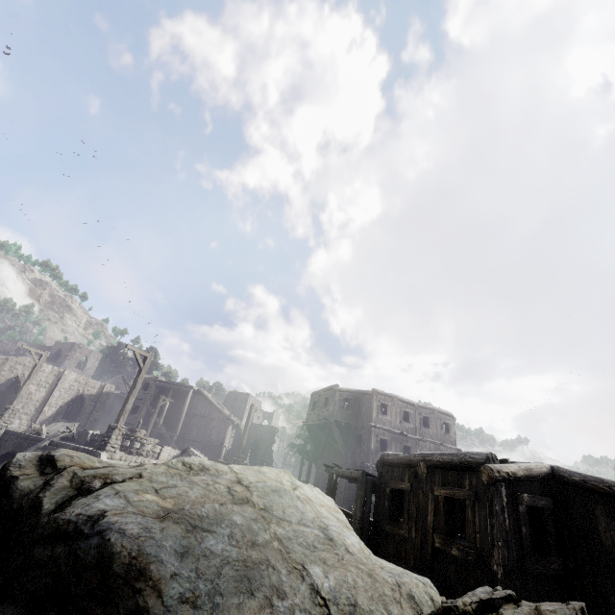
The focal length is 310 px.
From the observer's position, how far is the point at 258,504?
4.93 m

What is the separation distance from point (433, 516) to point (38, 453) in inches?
359

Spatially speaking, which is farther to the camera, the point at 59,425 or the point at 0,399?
the point at 0,399

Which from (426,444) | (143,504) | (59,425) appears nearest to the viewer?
(143,504)

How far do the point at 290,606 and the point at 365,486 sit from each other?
8.28m

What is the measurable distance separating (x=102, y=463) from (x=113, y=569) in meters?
1.96

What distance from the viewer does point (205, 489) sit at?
189 inches

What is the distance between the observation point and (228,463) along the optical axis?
804 inches

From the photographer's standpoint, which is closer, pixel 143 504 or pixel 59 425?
pixel 143 504

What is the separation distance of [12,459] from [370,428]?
2299 centimetres

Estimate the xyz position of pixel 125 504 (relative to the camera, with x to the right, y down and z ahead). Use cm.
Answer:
(-211, 228, 356)

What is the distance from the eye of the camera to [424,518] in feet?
28.8

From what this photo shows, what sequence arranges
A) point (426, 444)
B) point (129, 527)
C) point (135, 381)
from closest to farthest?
point (129, 527), point (135, 381), point (426, 444)

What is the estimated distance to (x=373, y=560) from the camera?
514 cm

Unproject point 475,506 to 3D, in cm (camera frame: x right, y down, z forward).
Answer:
(413, 491, 757)

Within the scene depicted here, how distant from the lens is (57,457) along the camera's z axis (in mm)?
4129

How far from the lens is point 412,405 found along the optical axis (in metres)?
26.8

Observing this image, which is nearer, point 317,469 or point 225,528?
point 225,528

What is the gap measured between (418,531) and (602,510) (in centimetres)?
437

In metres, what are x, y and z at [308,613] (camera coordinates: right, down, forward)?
(0.02, 3.54, 3.56)

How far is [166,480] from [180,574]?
165cm

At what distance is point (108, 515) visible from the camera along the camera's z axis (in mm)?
3193

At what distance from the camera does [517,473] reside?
7734 mm
